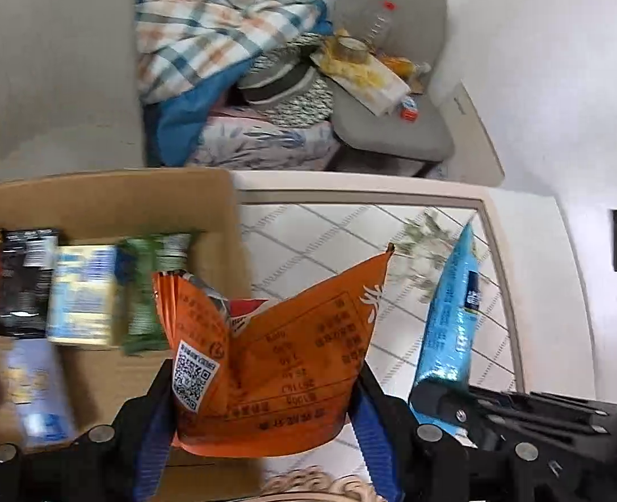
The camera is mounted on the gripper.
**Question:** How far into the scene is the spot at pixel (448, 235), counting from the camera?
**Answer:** Around 0.48 meters

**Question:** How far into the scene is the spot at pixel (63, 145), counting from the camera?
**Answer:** Around 0.64 meters

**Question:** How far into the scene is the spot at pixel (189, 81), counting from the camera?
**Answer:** Around 0.70 meters

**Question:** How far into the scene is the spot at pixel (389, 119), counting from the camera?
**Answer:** Around 0.96 meters

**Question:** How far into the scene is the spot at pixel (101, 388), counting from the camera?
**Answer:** Around 0.27 meters

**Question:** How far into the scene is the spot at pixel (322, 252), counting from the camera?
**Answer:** Around 0.40 meters

